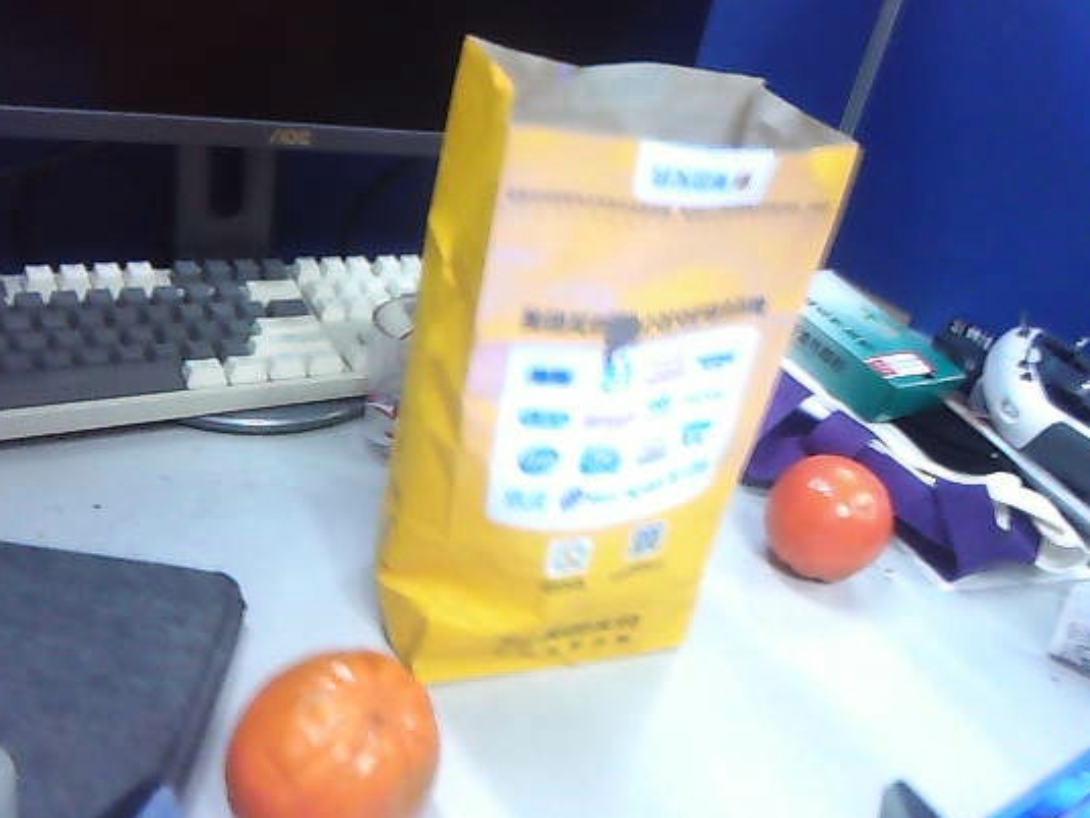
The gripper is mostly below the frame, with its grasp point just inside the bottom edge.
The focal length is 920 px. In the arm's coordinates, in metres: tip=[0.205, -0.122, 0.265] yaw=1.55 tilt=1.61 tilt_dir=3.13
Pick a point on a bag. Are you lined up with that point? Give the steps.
Bag: pixel (633, 216)
Spot straight below the gripper: below the picture
Gap right in the picture ≈ 0.014 m
Gap up in the picture ≈ 0.249 m
Picture right, in the arm's axes = (cos(yaw), sin(yaw)) = (cos(1.55), sin(1.55)) = (0.021, 1.000)
Picture up, in the arm's axes = (-sin(yaw), cos(yaw)) = (-1.000, 0.021)
Move = gap right * picture right + gap up * picture up = 0.014 * (0.021, 1.000) + 0.249 * (-1.000, 0.021) = (-0.249, 0.019) m
Goal = tip + move = (0.205, -0.122) + (-0.249, 0.019) = (-0.044, -0.103) m
Length of the move = sqrt((-0.249)^2 + 0.019^2) = 0.250 m
Lined up (within 0.02 m)? 0.250 >= 0.02, so no
